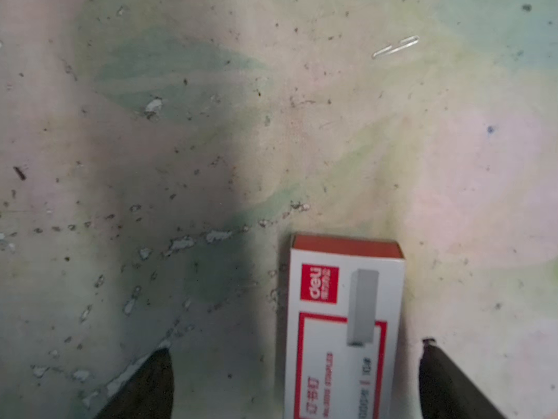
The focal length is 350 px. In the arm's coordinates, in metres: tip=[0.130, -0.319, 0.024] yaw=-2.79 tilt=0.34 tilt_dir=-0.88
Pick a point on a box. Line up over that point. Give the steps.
Box: at (346, 273)
Where the gripper would land: (292, 351)
Gap right in the picture ~ 0.016 m
Gap up in the picture ~ 0.022 m
Picture right, in the arm's axes = (cos(yaw), sin(yaw)) = (cos(-2.79), sin(-2.79)) = (-0.939, -0.344)
Picture up, in the arm's axes = (-sin(yaw), cos(yaw)) = (0.344, -0.939)
Move = gap right * picture right + gap up * picture up = 0.016 * (-0.939, -0.344) + 0.022 * (0.344, -0.939) = (-0.007, -0.026) m
New position = tip + move = (0.130, -0.319) + (-0.007, -0.026) = (0.123, -0.345) m
Length of the move = sqrt((-0.007)**2 + (-0.026)**2) = 0.027 m
Lined up to begin with (within 0.02 m)? 0.027 >= 0.02, so no
